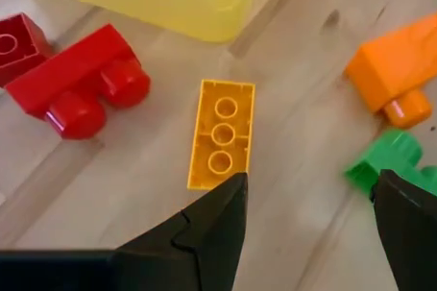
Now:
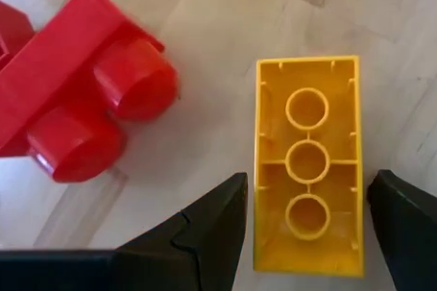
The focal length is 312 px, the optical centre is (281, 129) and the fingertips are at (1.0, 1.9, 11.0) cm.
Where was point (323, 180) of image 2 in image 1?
[231, 144]
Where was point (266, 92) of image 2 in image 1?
[205, 96]
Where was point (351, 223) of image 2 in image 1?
[243, 166]
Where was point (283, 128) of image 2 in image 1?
[212, 116]
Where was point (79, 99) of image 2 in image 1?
[85, 88]
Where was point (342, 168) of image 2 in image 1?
[241, 139]
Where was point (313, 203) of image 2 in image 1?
[224, 155]
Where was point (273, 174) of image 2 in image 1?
[203, 139]
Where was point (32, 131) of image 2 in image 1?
[54, 102]
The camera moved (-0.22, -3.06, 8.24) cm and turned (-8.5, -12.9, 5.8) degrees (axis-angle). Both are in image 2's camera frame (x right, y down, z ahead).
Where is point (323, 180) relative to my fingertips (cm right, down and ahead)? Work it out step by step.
Match in image 1: (231, 144)
Lens distortion: small
Without the rotation = (231, 144) rotated by (8.5, 12.9, -5.8) degrees = (301, 99)
Disparity in y = 99 - 180 = -81 px
Pixels from centre = 99 - 129 = -30 px
Depth = (focal length * move down - pixels from centre * move ahead) / disparity = (312 * (-3.06) - (-30) * 8.24) / (-81) = (-954.72 - (-247.2)) / (-81) = -707.52 / (-81) = 8.7 cm
Right of the camera = (x - centre x) * depth / focal length = (323 - 281) * 8.7 / 312 = 1.2 cm
Down from the camera = (y - centre y) * depth / focal length = (180 - 129) * 8.7 / 312 = 1.4 cm
From the fingertips = (right, down, depth) - fingertips = (1.2, 1.4, 8.7) - (1.0, 1.9, 11.0) = (0.2, -0.5, -2.3) cm
Between the fingers? maybe
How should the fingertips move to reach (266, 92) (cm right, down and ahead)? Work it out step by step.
Match in image 1: (205, 96)
Lens distortion: small
Without the rotation = (205, 96) rotated by (8.5, 12.9, -5.8) degrees = (270, 54)
Disparity in y = 54 - 92 = -38 px
Pixels from centre = 54 - 129 = -75 px
Depth = (focal length * move down - pixels from centre * move ahead) / disparity = (312 * (-3.06) - (-75) * 8.24) / (-38) = (-954.72 - (-618)) / (-38) = -336.72 / (-38) = 8.9 cm
Right of the camera = (x - centre x) * depth / focal length = (266 - 281) * 8.9 / 312 = -0.4 cm
Down from the camera = (y - centre y) * depth / focal length = (92 - 129) * 8.9 / 312 = -1.1 cm
From the fingertips = (right, down, depth) - fingertips = (-0.4, -1.1, 8.9) - (1.0, 1.9, 11.0) = (-1.4, -3.0, -2.1) cm
Between the fingers? no
